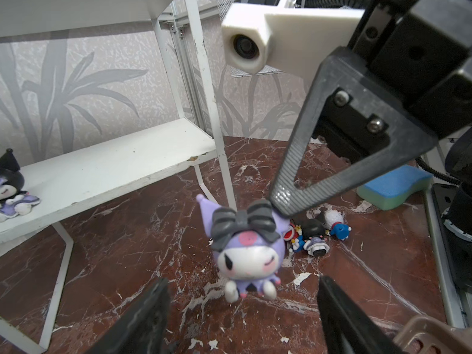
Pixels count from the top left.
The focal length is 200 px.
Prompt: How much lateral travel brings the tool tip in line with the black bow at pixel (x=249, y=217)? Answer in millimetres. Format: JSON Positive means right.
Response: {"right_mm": 4}

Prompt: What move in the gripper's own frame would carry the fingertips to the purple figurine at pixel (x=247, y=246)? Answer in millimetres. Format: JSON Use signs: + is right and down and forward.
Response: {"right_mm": 3, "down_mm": -23, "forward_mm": 2}

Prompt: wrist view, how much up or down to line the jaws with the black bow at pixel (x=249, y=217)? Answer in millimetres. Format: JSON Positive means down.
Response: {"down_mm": -29}

